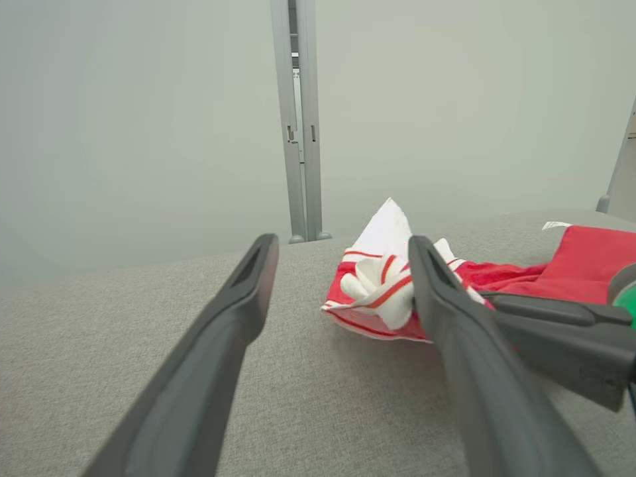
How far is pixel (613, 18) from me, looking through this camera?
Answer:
29.0 in
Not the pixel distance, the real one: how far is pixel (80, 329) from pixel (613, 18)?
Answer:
49.3 in
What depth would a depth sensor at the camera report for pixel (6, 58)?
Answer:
21.3 in
